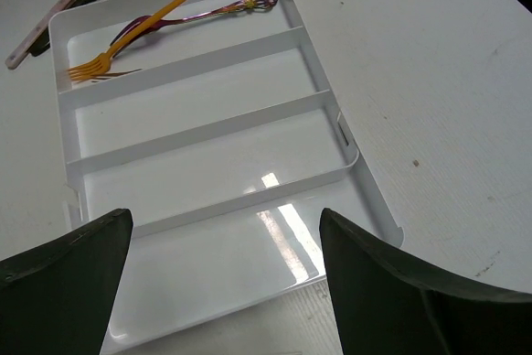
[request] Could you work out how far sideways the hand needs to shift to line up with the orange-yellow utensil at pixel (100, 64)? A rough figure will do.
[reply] Seen from the wrist camera, the orange-yellow utensil at pixel (100, 64) is offset from the fingertips by 154 millimetres to the left.
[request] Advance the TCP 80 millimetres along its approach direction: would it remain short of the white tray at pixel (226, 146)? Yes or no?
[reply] yes
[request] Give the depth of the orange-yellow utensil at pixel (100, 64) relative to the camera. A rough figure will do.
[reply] The distance between the lens and the orange-yellow utensil at pixel (100, 64) is 404 millimetres.
